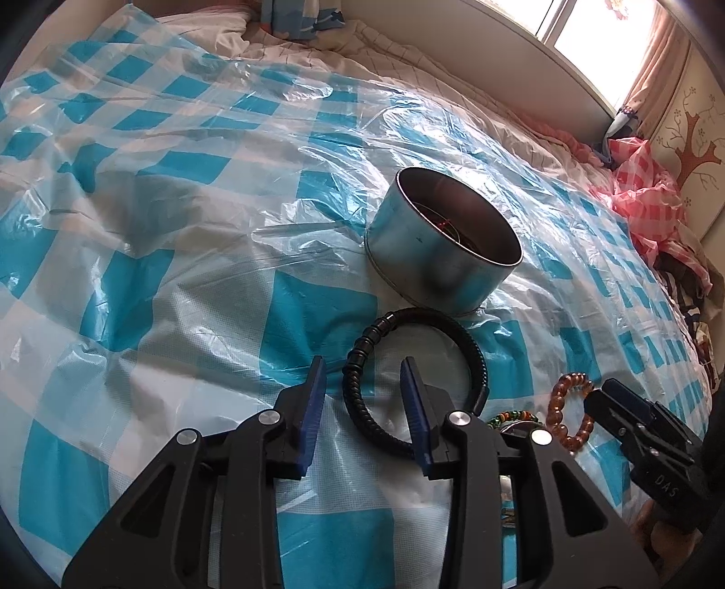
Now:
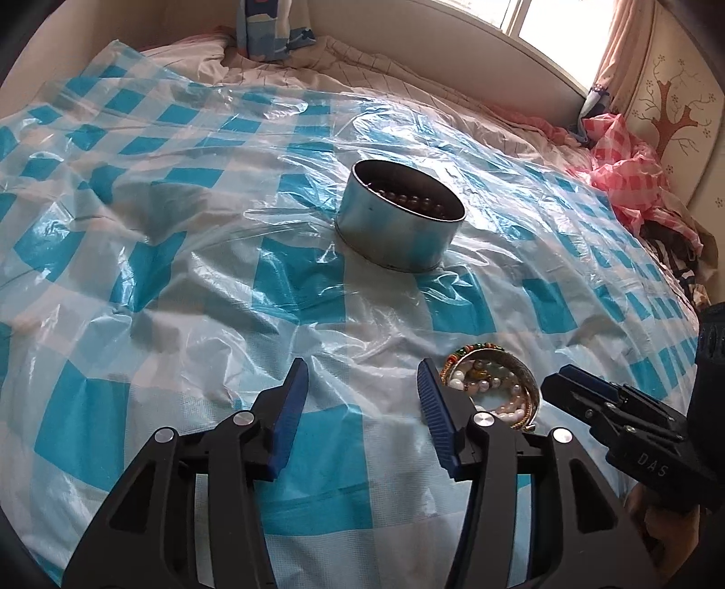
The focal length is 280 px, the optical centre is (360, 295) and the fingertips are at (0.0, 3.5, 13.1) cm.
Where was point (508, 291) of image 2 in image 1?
[547, 343]
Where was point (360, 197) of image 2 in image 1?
[404, 218]
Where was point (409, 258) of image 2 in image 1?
[453, 301]
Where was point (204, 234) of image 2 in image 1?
[197, 258]
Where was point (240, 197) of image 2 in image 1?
[247, 205]
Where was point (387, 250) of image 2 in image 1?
[429, 290]
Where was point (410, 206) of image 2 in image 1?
[461, 238]
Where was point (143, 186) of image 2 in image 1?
[129, 176]
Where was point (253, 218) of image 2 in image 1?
[262, 242]
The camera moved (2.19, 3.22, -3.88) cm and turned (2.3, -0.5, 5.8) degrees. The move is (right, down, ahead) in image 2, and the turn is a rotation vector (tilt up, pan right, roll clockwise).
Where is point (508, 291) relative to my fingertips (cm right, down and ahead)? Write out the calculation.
Match in image 1: (547, 343)
Lens distortion: too large to triangulate
Estimated depth ≈ 21.3 cm
Right of the camera ≈ 12.5 cm
Down from the camera ≈ -0.3 cm
From the fingertips = (right, down, depth) - fingertips = (12.5, -0.3, 21.3) - (0.0, 3.5, 13.1) = (12.5, -3.8, 8.2) cm
Between the fingers? no
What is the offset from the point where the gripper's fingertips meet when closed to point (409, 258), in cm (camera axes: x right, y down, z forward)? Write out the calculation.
Match in image 1: (453, 301)
Lens distortion: small
With the camera's turn undone = (453, 301) rotated by (-2.3, 0.5, -5.8) degrees = (457, 303)
Disparity in x = 457 - 409 = 48 px
Pixels from centre = 457 - 360 = 97 px
Depth = (focal length × move right - pixels from centre × move ahead) / disparity = (280 × 2.19 - 97 × (-3.88)) / 48 = (613.2 - (-376.36)) / 48 = 989.56 / 48 = 20.6 cm
Right of the camera = (x - centre x) × depth / focal length = (409 - 360) × 20.6 / 280 = 3.6 cm
Down from the camera = (y - centre y) × depth / focal length = (258 - 295) × 20.6 / 280 = -2.7 cm
From the fingertips = (right, down, depth) - fingertips = (3.6, -2.7, 20.6) - (0.0, 3.5, 13.1) = (3.6, -6.2, 7.5) cm
Between the fingers? no
